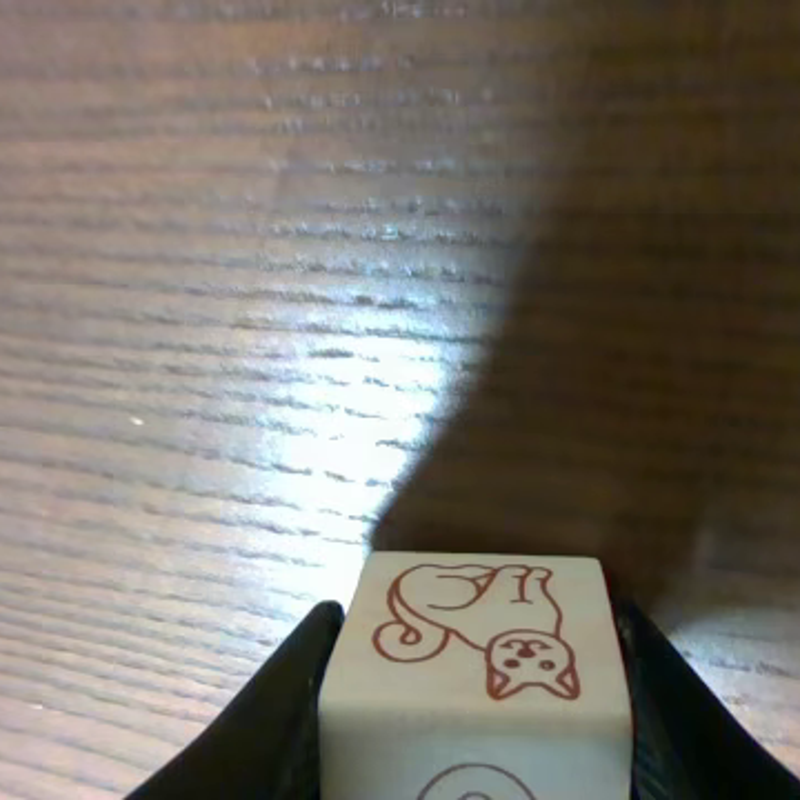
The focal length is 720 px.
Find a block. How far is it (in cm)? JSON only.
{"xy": [476, 703], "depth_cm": 7.0}
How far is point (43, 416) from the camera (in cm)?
10.6
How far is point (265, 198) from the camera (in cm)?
8.6
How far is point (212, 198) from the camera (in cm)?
8.8
